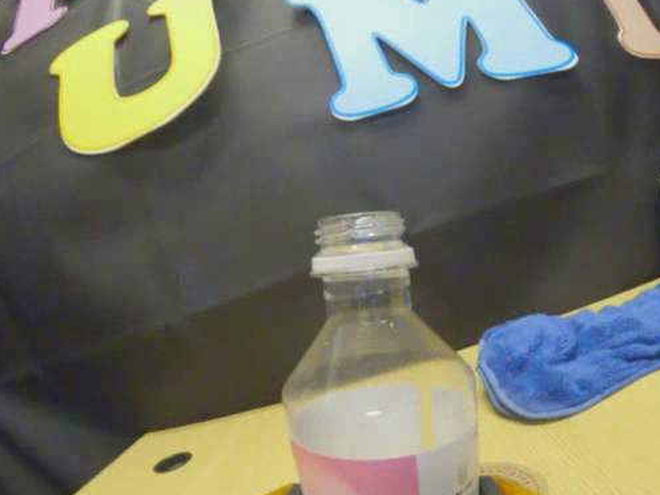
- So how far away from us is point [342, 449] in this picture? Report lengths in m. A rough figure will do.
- Around 0.10 meters.
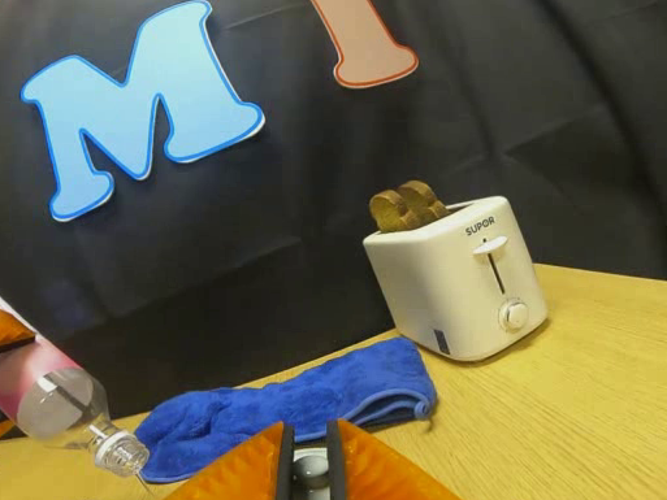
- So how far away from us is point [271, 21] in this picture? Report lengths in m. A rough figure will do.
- Around 0.62 meters.
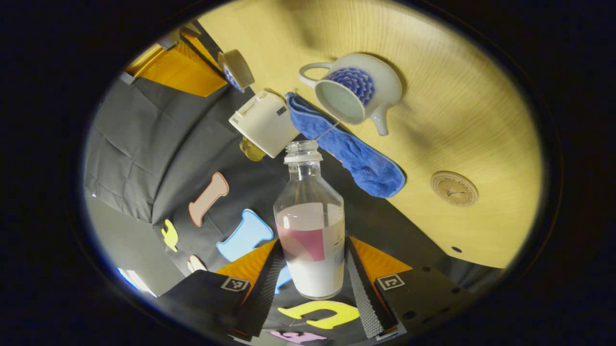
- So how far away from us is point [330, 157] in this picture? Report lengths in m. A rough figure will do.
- Around 0.56 meters.
